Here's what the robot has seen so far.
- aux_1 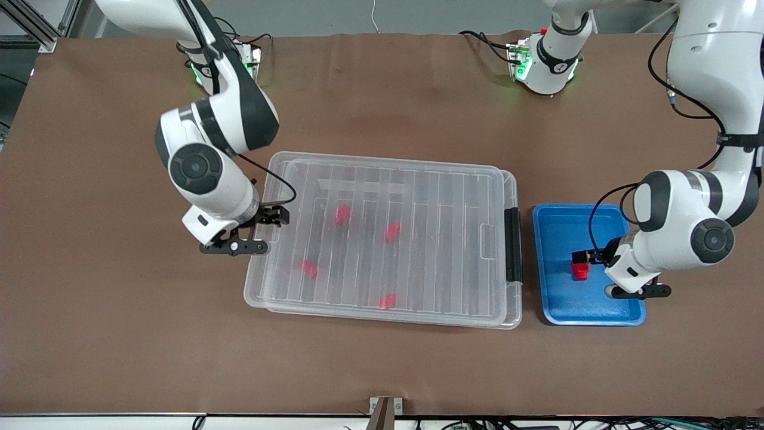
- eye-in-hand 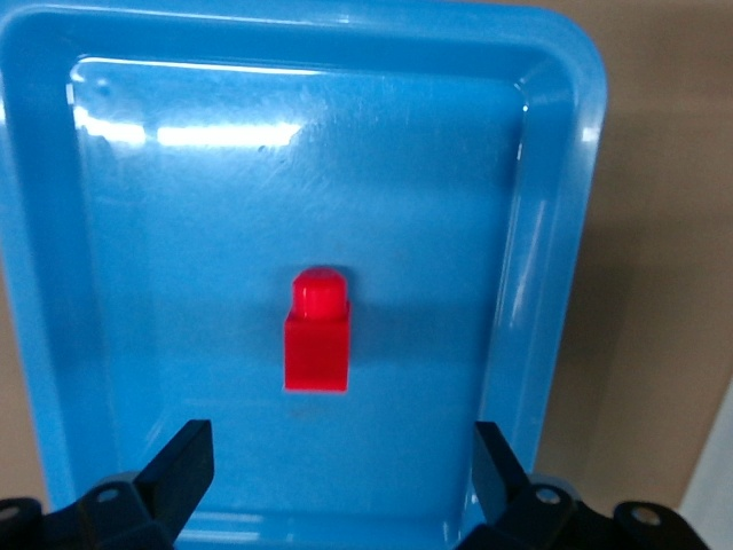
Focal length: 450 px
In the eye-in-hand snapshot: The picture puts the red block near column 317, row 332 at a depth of 21.1 cm.
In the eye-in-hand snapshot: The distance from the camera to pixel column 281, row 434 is 26.4 cm.
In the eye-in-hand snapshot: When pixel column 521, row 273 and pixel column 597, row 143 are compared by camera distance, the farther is pixel column 521, row 273.
